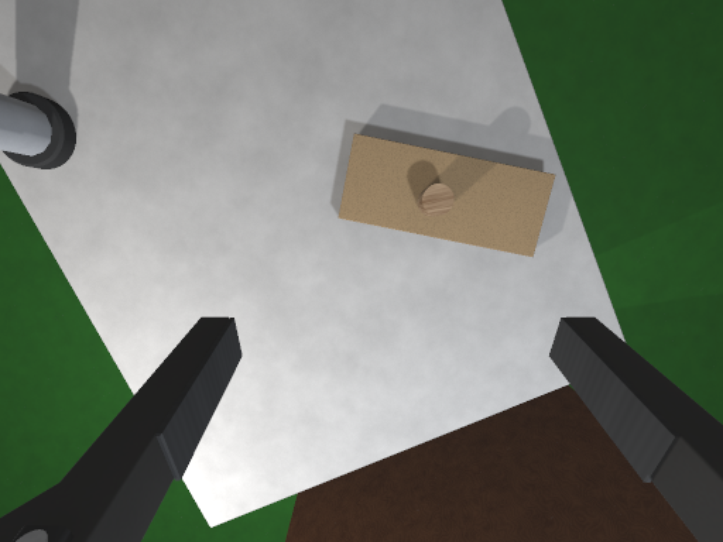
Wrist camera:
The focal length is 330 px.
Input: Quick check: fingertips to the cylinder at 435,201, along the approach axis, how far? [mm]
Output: Roughly 278 mm.
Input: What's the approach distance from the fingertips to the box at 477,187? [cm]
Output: About 31.8 cm along the axis.
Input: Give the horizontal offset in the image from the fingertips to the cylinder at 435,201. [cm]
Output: Should be 7.0 cm right.
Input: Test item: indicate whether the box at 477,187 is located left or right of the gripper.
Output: Right, judging by the image.
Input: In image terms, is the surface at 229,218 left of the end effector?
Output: yes
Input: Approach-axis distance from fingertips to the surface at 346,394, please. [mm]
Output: 255 mm ahead.
